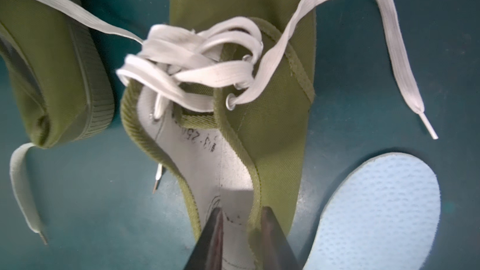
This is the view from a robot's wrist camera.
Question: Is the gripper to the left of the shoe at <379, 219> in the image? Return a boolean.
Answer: True

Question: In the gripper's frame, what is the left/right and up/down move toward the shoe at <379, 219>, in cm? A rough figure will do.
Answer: 12 cm to the right and 7 cm down

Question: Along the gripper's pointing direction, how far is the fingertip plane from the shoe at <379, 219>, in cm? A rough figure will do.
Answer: 5 cm

